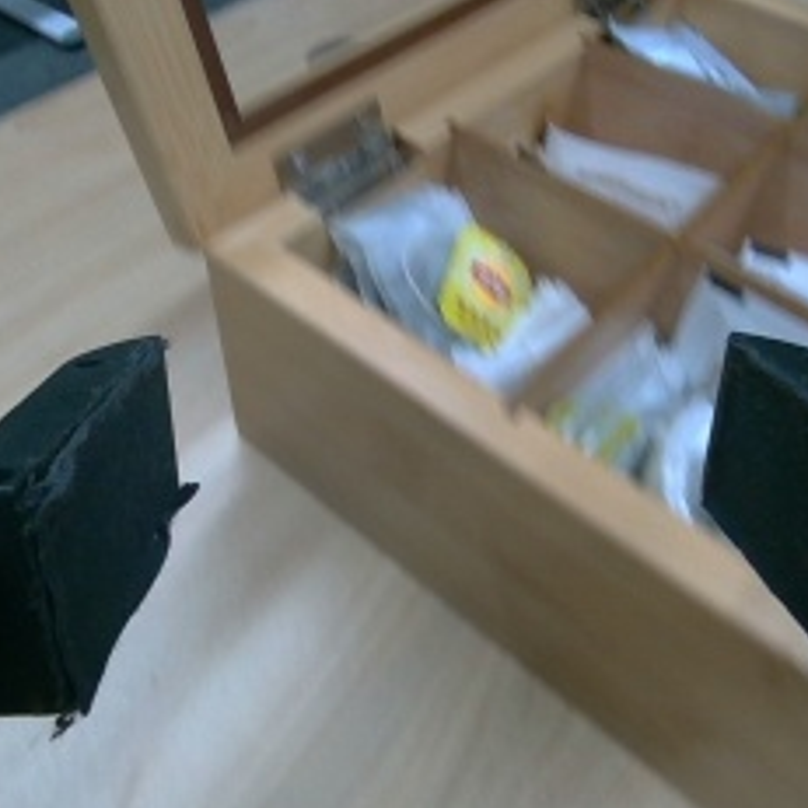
The yellow-labelled sachet at (487, 281) has a width of 1 inch.
Comparing the lid at (225, 99) with the hinge at (348, 159), the nearer to the camera is the lid.
